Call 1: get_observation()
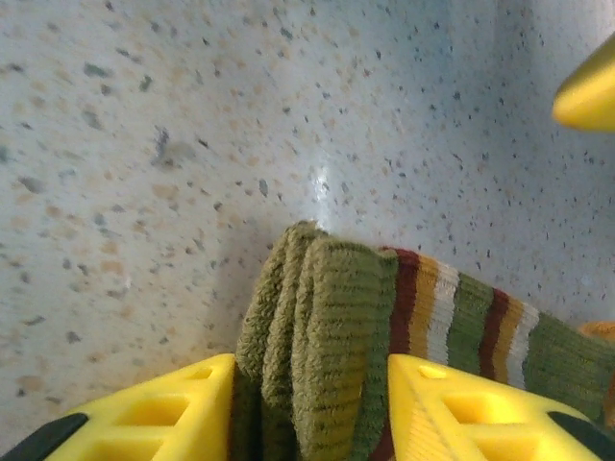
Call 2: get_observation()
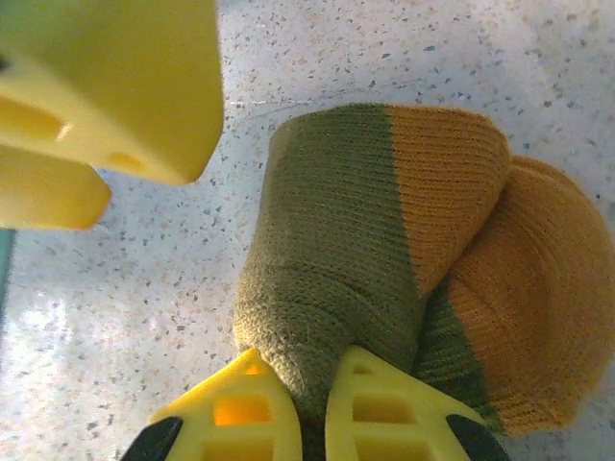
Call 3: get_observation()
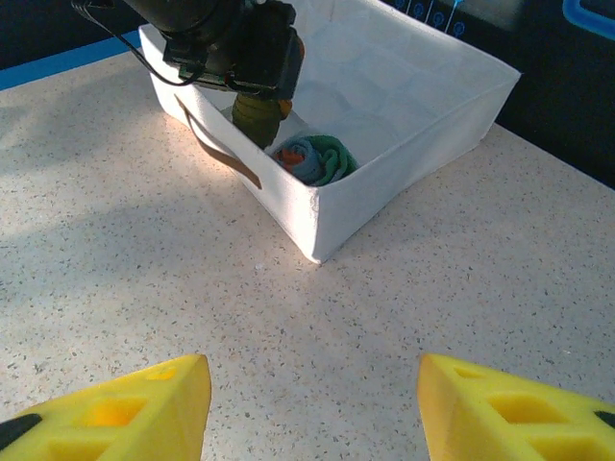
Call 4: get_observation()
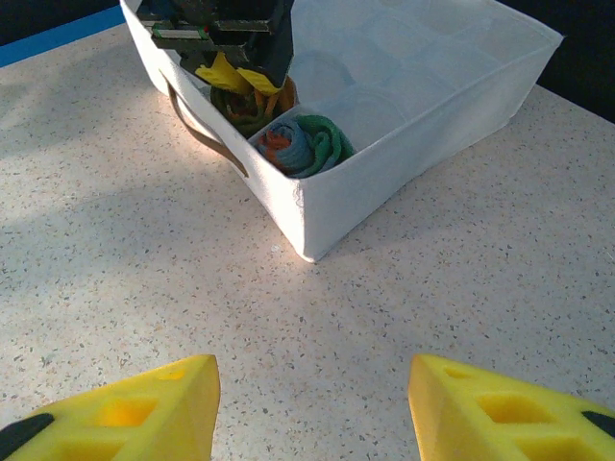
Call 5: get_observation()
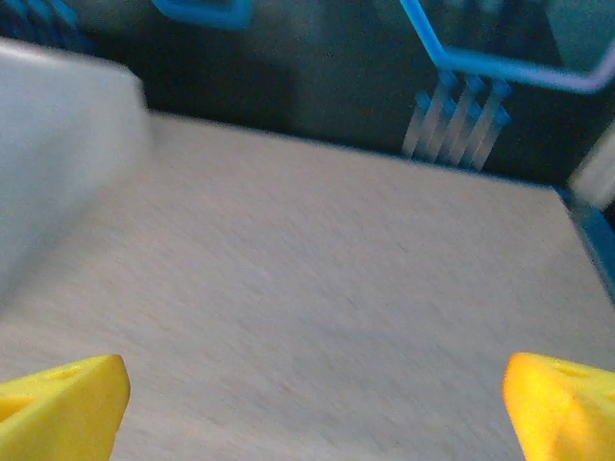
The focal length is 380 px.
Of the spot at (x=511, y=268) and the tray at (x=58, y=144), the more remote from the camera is the spot at (x=511, y=268).
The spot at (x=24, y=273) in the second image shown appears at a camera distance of 8.4 inches.
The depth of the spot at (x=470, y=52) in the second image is 5.8 inches.
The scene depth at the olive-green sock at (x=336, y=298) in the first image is 3.4 inches.
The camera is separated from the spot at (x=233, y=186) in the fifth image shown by 18.9 inches.
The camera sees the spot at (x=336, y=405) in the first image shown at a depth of 3.3 inches.
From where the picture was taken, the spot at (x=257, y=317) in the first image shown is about 3.4 inches away.
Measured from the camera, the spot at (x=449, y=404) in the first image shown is 2.8 inches away.
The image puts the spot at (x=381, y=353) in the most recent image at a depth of 13.5 inches.
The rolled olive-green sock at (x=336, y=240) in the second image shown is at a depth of 3.5 inches.
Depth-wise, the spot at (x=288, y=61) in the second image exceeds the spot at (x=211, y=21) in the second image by 5.5 inches.
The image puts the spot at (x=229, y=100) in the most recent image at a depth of 22.7 inches.
